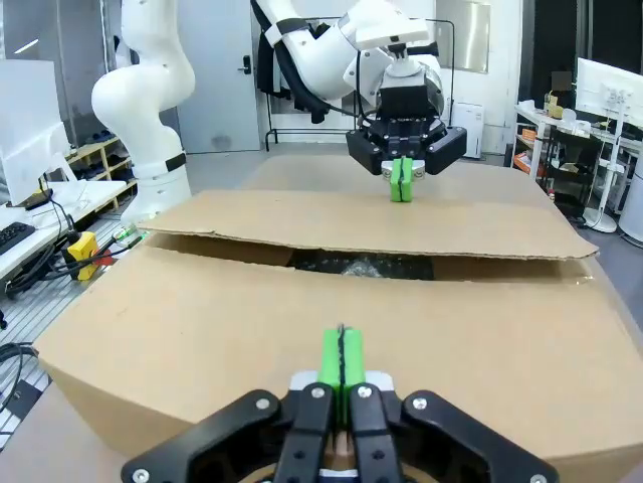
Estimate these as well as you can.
Question: For the spot at [562, 97] and the spot at [69, 200], how much farther from the camera is the first? No need to be exact.
Answer: about 1.8 m

Question: Looking at this photo, what's the depth of the spot at [519, 99]? No need to be exact.
Answer: about 3.3 m

Question: Does the spot at [70, 92] lie farther from the camera than the spot at [320, 16]? Answer yes or no.
Answer: no

Question: Tell me whether the spot at [282, 160] is closer to the camera than the spot at [552, 438]. Answer yes or no.
Answer: no

Question: From the spot at [282, 160], how far is the spot at [320, 16]? No need to be exact.
Answer: about 3.4 m

